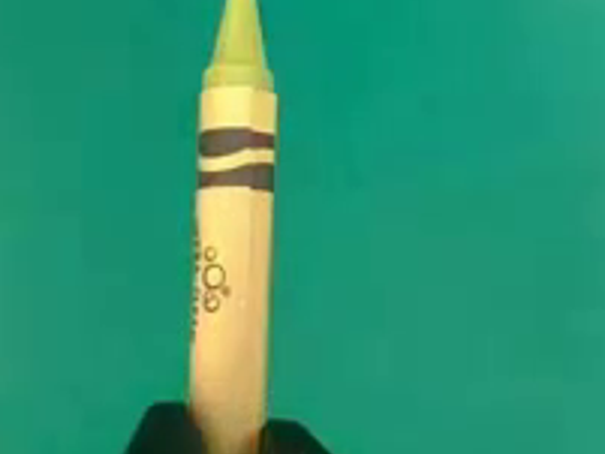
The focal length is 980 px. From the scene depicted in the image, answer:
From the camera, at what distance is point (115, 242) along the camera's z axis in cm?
22.5

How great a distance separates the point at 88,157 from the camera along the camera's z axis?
0.723 ft

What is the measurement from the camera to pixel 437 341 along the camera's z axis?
0.23m

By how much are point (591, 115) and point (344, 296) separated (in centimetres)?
6.2

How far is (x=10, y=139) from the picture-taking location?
221 millimetres

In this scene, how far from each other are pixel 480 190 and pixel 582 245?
25 mm

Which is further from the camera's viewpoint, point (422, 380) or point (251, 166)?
point (422, 380)

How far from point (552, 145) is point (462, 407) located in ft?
0.20

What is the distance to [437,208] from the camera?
217 millimetres

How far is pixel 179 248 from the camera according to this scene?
224mm

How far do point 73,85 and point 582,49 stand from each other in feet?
0.35

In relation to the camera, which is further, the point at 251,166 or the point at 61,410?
the point at 61,410

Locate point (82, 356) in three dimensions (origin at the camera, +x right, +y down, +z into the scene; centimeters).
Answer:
(-5.4, 3.2, 23.3)

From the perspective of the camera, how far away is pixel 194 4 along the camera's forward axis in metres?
0.21

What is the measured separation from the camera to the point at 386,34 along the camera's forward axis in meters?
0.21

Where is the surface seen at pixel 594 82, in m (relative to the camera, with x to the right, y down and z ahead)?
(0.057, -0.028, 0.209)

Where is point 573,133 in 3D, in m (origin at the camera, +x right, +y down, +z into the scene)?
(0.054, -0.018, 0.211)

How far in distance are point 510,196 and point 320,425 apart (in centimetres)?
6.7

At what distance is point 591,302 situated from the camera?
0.22 metres

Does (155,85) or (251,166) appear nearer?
(251,166)

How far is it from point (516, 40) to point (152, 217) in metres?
0.09
